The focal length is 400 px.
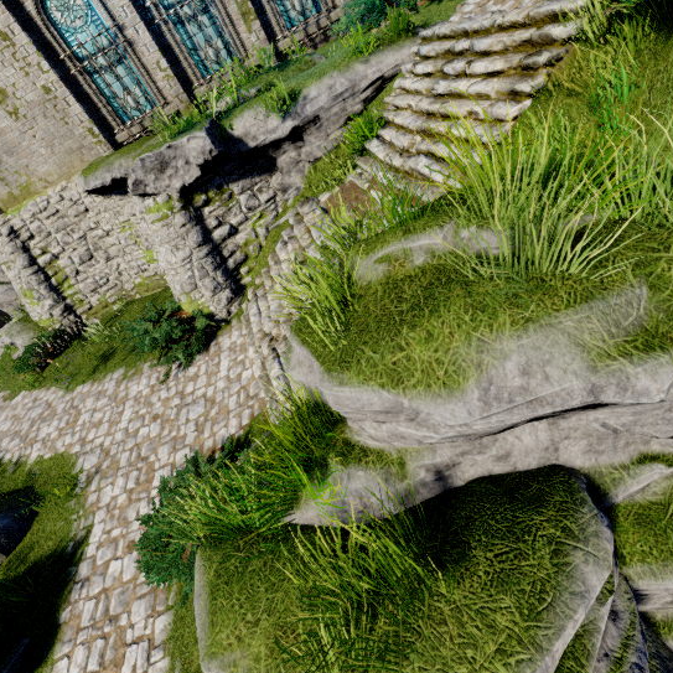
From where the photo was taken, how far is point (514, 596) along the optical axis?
8.54 ft

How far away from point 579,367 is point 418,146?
5675 millimetres

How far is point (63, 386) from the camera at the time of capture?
11.8m

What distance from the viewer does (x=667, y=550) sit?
10.00 ft

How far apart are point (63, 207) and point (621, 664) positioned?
658 inches

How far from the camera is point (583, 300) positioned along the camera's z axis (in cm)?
253

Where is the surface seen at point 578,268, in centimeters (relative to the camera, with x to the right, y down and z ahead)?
(158, -45, 259)

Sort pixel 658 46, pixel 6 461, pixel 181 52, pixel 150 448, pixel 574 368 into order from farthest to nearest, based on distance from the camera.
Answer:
pixel 181 52
pixel 6 461
pixel 150 448
pixel 658 46
pixel 574 368

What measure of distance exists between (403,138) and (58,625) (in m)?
10.4

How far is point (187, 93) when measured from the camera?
12.1 meters

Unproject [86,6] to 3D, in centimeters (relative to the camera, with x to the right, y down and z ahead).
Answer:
(-713, -940, 1067)

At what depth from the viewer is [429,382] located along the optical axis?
9.21 feet

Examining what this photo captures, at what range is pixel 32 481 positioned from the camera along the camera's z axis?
371 inches

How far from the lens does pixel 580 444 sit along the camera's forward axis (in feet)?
10.6

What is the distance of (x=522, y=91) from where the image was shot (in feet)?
17.6

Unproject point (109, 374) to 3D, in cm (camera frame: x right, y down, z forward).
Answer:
(-639, 105, 1115)

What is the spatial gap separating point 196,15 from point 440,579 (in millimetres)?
14826

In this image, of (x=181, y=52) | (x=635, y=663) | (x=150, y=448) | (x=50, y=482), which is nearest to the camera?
(x=635, y=663)

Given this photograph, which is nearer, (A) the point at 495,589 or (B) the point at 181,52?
(A) the point at 495,589

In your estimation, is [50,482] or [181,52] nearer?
[50,482]

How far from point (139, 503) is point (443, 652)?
677 cm

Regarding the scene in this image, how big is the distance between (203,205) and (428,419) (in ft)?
28.9

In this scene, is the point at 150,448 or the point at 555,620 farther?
the point at 150,448
